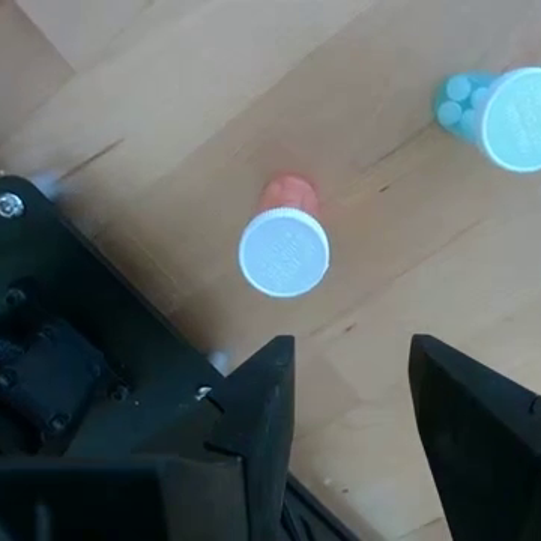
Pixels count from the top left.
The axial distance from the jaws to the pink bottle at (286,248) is 0.038 m.
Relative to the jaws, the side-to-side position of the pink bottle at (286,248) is 0.015 m left.
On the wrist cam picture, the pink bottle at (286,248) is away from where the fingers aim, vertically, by 0.015 m up.
